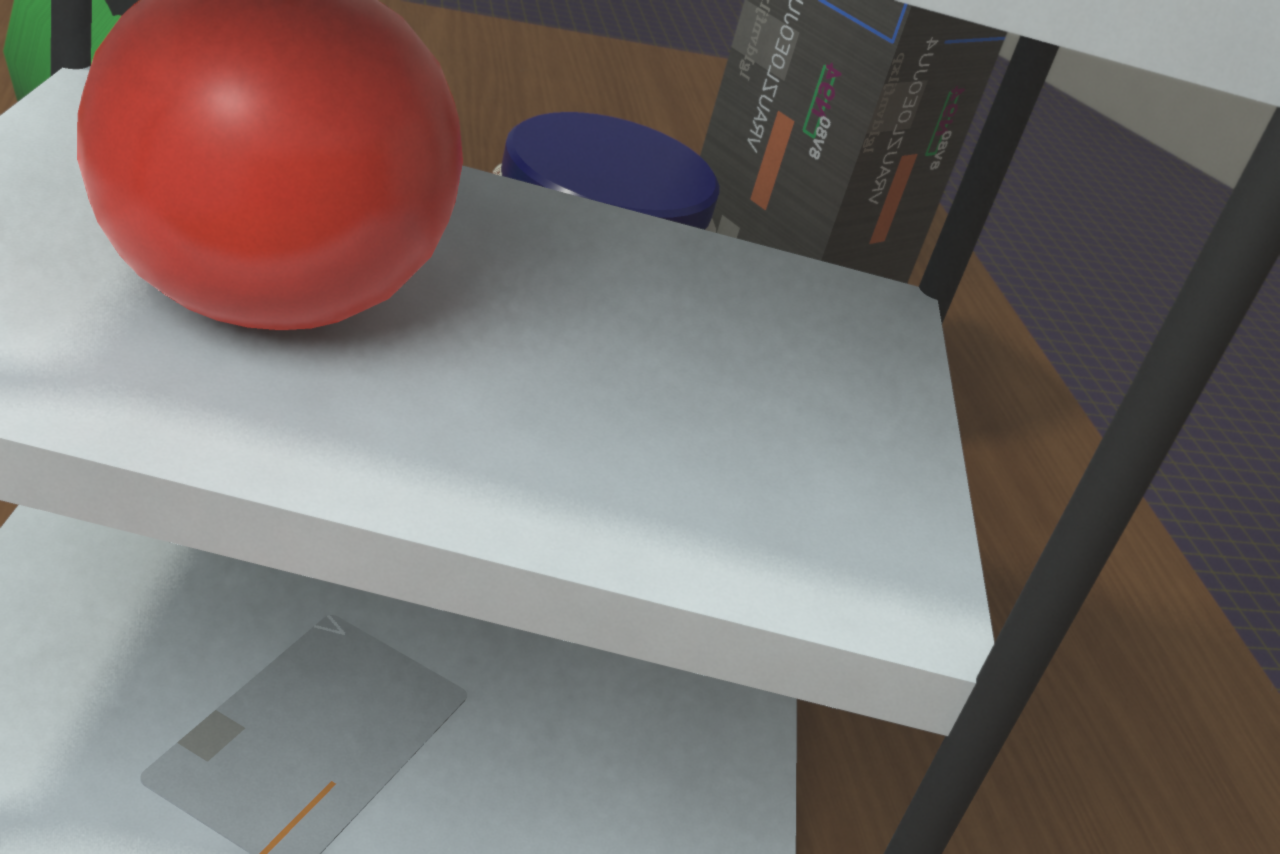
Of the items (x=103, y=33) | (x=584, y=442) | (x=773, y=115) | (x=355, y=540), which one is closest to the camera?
(x=355, y=540)

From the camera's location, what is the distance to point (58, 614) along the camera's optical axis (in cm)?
42.4

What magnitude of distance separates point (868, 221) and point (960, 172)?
241.2 centimetres

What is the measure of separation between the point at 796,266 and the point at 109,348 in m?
0.197

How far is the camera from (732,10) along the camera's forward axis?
3367 millimetres

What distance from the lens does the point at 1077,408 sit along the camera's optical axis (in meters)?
0.715

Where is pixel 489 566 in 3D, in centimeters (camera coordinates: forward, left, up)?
(27.7, 3.0, -2.7)

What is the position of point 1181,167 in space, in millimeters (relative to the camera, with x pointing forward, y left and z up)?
(3220, -1238, 593)

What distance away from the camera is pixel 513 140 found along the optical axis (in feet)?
1.703

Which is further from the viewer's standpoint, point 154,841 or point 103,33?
point 103,33

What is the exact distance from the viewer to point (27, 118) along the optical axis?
376 millimetres

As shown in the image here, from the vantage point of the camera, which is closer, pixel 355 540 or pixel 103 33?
pixel 355 540

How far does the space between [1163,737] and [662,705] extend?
20.2 cm

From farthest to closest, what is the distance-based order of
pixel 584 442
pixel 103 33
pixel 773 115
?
pixel 773 115 > pixel 103 33 > pixel 584 442

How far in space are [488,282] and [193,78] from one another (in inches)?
4.20

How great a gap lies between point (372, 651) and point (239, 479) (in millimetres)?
174

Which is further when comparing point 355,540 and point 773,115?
point 773,115

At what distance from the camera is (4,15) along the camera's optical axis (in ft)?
2.584

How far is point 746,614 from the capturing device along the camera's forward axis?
28.2 cm

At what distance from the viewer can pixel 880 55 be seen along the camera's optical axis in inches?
20.06

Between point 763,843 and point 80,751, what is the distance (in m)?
0.196

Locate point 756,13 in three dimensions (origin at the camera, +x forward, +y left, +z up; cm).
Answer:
(55.1, -4.6, 16.2)

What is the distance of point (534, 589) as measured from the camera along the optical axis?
27.9cm
